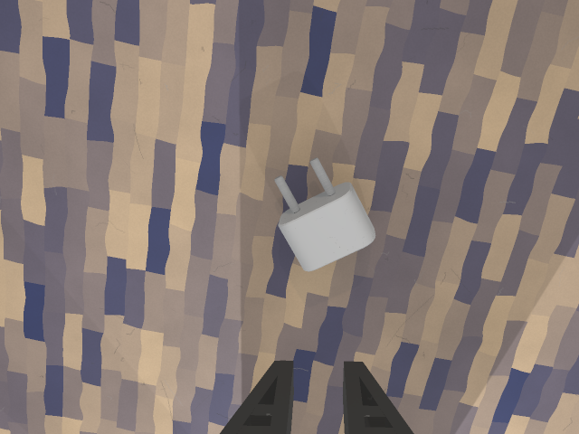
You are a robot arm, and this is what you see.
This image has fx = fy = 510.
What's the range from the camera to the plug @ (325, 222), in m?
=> 0.234
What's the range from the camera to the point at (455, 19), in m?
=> 0.222
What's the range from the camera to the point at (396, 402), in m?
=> 0.293
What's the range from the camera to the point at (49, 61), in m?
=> 0.245
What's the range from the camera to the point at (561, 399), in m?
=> 0.283
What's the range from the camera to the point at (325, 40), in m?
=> 0.230
